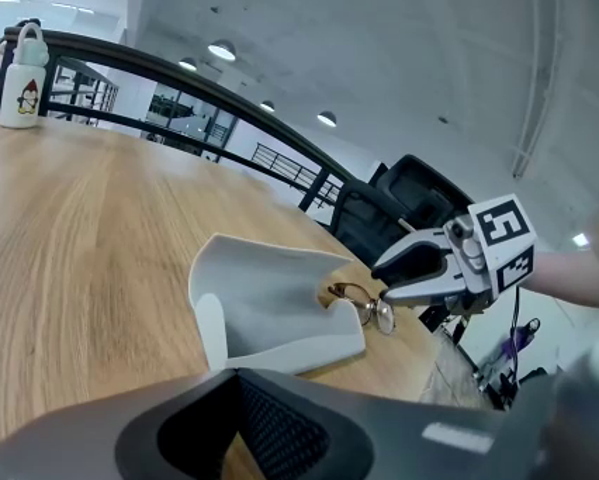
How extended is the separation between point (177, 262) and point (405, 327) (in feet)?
1.299

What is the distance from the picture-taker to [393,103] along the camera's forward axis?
165.80 inches

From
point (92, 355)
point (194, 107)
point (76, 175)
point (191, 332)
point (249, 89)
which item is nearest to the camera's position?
point (92, 355)

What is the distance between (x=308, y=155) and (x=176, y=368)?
3.897 feet

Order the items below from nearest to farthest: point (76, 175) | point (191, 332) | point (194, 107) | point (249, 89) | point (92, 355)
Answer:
point (92, 355), point (191, 332), point (76, 175), point (194, 107), point (249, 89)

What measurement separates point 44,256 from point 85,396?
0.106 m

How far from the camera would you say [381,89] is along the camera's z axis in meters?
4.126

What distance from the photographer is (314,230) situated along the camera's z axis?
0.591 m

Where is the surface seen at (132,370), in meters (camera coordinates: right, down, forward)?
(-0.082, 0.069, 0.074)

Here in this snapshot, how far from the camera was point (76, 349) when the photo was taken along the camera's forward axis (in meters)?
0.059

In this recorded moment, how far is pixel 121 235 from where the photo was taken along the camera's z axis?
14.5cm

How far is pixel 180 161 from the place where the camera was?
46.5cm

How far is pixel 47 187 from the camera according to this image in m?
0.120

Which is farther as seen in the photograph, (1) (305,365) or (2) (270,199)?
(2) (270,199)

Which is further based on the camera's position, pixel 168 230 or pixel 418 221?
pixel 418 221

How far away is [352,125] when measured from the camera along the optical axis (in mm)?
5060

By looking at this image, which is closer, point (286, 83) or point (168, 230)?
point (168, 230)

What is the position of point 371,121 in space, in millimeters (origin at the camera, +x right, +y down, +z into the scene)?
(1755, -2676, 4739)

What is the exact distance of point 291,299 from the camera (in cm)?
20.6

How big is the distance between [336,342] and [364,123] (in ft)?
18.583

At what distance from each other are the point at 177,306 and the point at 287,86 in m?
6.453

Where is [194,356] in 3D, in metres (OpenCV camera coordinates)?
(-0.061, 0.073, 0.106)

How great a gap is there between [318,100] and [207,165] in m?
5.620
